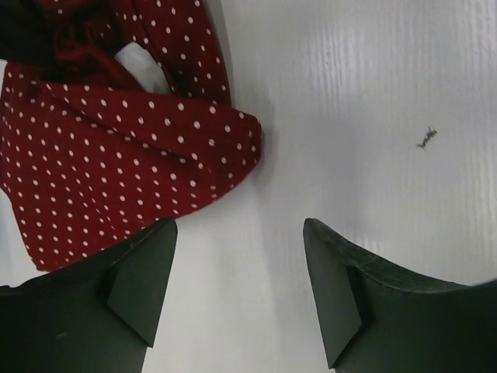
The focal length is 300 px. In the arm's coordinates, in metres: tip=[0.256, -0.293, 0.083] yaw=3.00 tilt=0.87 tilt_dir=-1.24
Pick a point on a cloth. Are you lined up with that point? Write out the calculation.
Cloth: pixel (104, 157)
Where the gripper would land if lowered straight down: (288, 201)
Gap right in the picture ≈ -0.110 m
Gap up in the picture ≈ 0.031 m
Picture right, in the arm's axes = (cos(yaw), sin(yaw)) = (cos(3.00), sin(3.00)) = (-0.990, 0.141)
Picture up, in the arm's axes = (-sin(yaw), cos(yaw)) = (-0.141, -0.990)
Move = gap right × picture right + gap up × picture up = -0.110 × (-0.990, 0.141) + 0.031 × (-0.141, -0.990) = (0.105, -0.046) m
Target = tip + move = (0.256, -0.293) + (0.105, -0.046) = (0.361, -0.339) m
Length of the move = √(0.105² + (-0.046)²) = 0.115 m
Lined up (within 0.02 m)? 0.115 ≥ 0.02, so no
